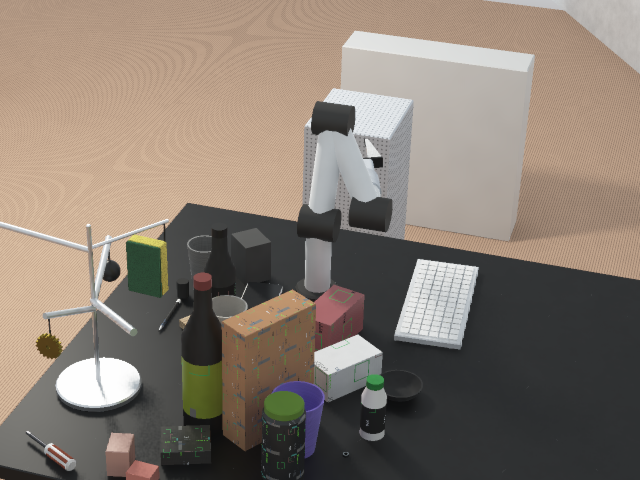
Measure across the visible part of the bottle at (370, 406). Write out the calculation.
Real span ≈ 4.1 cm
Endpoints: (361, 406), (385, 408)
Span in pixels = √((385 - 361)² + (408 - 406)²) = 24 px
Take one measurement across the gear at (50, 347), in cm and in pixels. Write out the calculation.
Real span ≈ 4.6 cm
Endpoints: (39, 336), (58, 355)
Span in pixels = √((58 - 39)² + (355 - 336)²) = 27 px
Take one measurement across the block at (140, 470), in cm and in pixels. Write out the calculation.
Real span ≈ 5.1 cm
Endpoints: (127, 470), (158, 470)
Span in pixels = 158 - 127 = 31 px
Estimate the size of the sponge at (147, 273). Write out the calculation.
Real span ≈ 10.5 cm
Endpoints: (147, 237), (147, 294)
Span in pixels = 294 - 237 = 57 px
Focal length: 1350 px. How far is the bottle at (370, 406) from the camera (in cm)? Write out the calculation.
Depth = focal length × real span / span in pixels = 1350 × 4.1 / 24 = 230.6 cm
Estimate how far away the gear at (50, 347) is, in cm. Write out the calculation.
Depth = focal length × real span / span in pixels = 1350 × 4.6 / 27 = 230.0 cm
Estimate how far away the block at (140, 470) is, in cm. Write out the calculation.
Depth = focal length × real span / span in pixels = 1350 × 5.1 / 31 = 222.1 cm
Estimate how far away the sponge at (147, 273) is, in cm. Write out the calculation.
Depth = focal length × real span / span in pixels = 1350 × 10.5 / 57 = 248.7 cm
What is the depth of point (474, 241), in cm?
459.2
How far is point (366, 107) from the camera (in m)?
3.749
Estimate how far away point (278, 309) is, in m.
2.257
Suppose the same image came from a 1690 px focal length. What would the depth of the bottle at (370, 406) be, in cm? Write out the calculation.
Depth = focal length × real span / span in pixels = 1690 × 4.1 / 24 = 288.7 cm
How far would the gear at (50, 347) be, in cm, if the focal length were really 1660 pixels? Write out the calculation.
Depth = focal length × real span / span in pixels = 1660 × 4.6 / 27 = 282.8 cm
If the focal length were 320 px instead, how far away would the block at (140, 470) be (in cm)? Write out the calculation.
Depth = focal length × real span / span in pixels = 320 × 5.1 / 31 = 52.6 cm
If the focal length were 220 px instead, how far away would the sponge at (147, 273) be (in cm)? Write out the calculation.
Depth = focal length × real span / span in pixels = 220 × 10.5 / 57 = 40.5 cm
